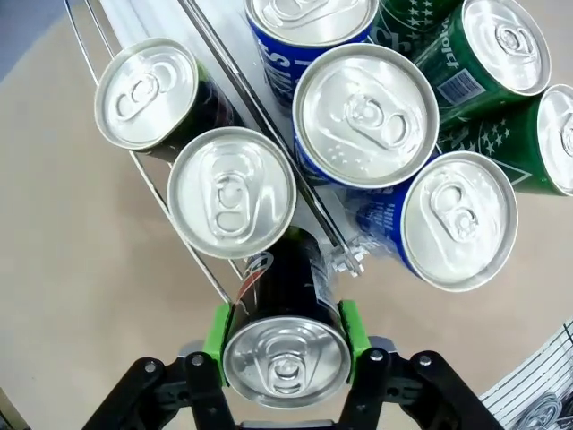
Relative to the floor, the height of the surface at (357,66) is 14.3 cm.
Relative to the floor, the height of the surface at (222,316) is 12.6 cm.
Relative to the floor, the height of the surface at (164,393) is 16.7 cm.
